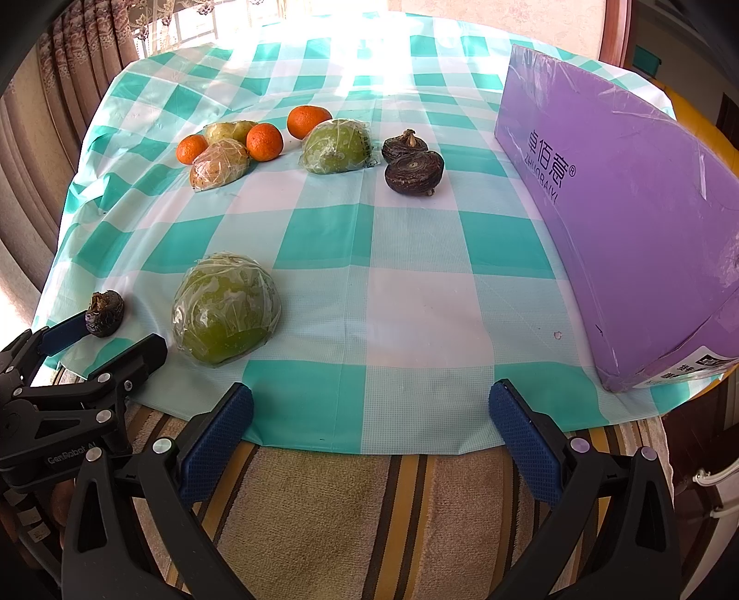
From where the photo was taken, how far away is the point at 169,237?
182 mm

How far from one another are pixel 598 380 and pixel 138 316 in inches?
10.78

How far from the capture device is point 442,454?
0.10m

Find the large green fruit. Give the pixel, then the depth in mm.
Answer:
(227, 308), 112 mm

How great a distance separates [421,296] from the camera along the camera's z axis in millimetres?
142

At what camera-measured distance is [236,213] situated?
189mm

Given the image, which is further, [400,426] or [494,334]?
[494,334]

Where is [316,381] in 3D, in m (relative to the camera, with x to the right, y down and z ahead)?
(-0.024, 0.032, 0.118)

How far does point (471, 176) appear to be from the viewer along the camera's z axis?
20.7 centimetres

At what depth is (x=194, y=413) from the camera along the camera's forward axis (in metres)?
0.11

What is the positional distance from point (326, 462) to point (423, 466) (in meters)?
0.04

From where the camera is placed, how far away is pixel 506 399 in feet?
0.30

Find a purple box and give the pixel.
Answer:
[624,207]

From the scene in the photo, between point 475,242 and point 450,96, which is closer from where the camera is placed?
point 475,242

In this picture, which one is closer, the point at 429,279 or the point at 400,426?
the point at 400,426

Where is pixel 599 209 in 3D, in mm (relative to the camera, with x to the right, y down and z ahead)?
(117, -49, 104)

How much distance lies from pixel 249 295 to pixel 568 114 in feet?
0.67

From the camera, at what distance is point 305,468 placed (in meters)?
0.10

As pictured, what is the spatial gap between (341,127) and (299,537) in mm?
251
